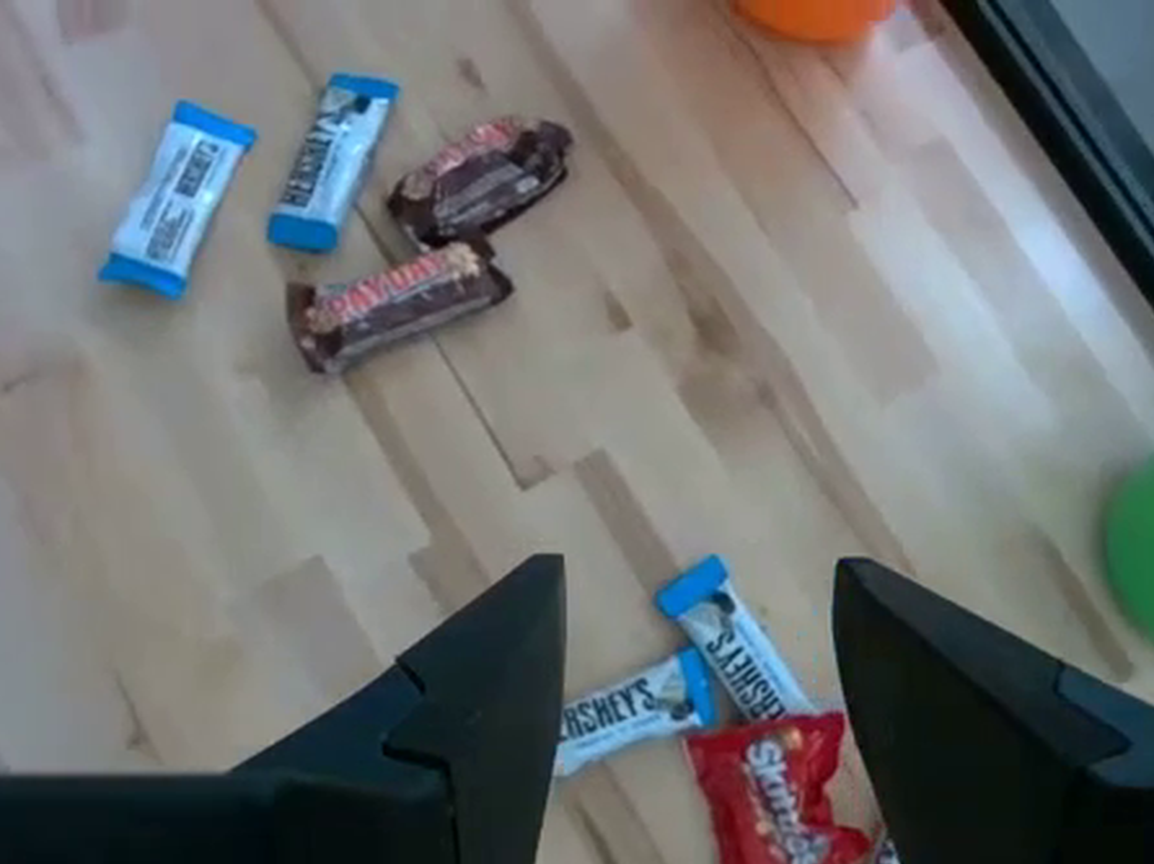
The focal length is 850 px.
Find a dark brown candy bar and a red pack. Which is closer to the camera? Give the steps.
Dark brown candy bar: at (495, 172), depth ≈ 39.1 cm
Red pack: at (764, 764), depth ≈ 35.5 cm
Comparison: 35.5 < 39.1
Answer: red pack
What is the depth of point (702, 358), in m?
0.411
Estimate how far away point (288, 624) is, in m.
0.346
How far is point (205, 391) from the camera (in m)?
0.360
